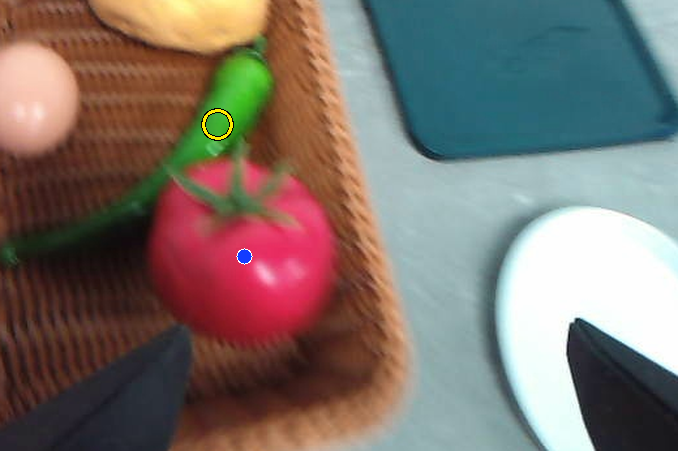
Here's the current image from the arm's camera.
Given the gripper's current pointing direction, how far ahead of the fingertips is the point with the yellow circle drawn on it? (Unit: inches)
7.7 inches
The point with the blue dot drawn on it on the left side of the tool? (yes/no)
yes
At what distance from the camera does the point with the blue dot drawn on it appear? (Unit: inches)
9.3 inches
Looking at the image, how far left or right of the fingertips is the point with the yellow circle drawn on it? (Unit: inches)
left by 3.4 inches
